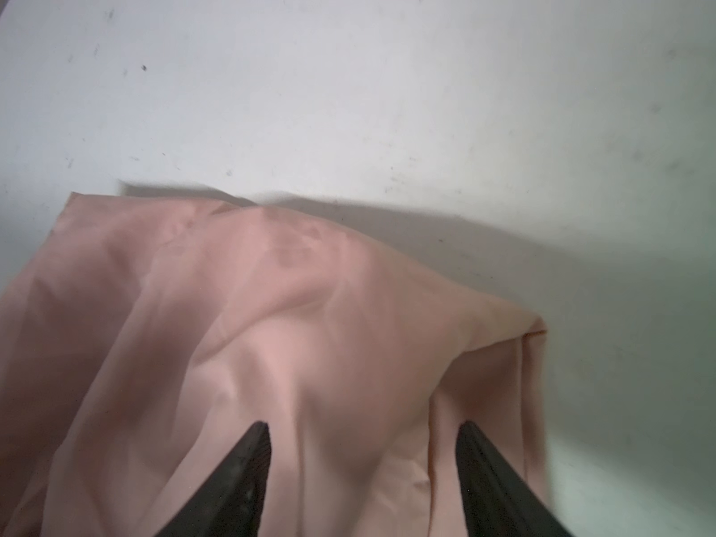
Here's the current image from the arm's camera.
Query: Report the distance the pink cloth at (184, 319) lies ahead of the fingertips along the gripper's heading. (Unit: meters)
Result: 0.075 m ahead.
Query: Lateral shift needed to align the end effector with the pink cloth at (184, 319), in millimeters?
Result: 97 mm left or so.
